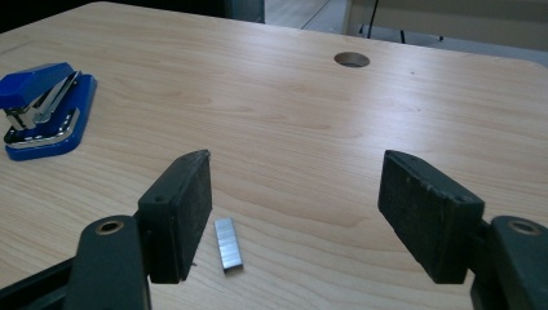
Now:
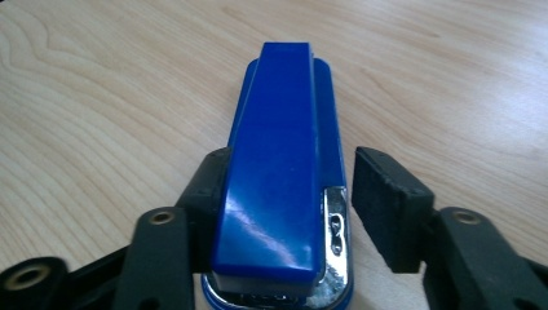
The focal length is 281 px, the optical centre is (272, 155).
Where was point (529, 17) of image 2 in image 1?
[204, 51]
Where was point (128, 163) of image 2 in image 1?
out of view
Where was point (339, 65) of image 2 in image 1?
[104, 78]
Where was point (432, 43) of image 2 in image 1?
[154, 64]
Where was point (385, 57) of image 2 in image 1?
[129, 72]
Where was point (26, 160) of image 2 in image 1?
out of view
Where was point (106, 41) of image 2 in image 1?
out of view
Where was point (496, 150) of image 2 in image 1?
[162, 95]
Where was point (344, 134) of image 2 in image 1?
[96, 100]
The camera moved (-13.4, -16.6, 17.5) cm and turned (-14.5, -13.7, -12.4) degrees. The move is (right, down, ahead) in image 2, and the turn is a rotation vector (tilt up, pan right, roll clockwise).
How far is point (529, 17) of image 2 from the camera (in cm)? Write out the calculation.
Match in image 1: (204, 51)
Lens distortion: small
Corrected for the turn = (204, 51) rotated by (14.5, 13.7, 12.4) degrees = (303, -44)
Shift in x = 303 − 529 = -226 px
Pixels from centre = 303 − 272 = 31 px
Depth = (focal length × move right − pixels from centre × move ahead) ÷ shift = (281 × (-13.4) − 31 × 17.5) ÷ (-226) = (-3765.4 − 542.5) ÷ (-226) = -4307.9 ÷ (-226) = 19.1 cm
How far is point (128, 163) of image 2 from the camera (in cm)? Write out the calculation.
Match in image 1: out of view, so can't triangulate
Depth ≈ 14.4 cm
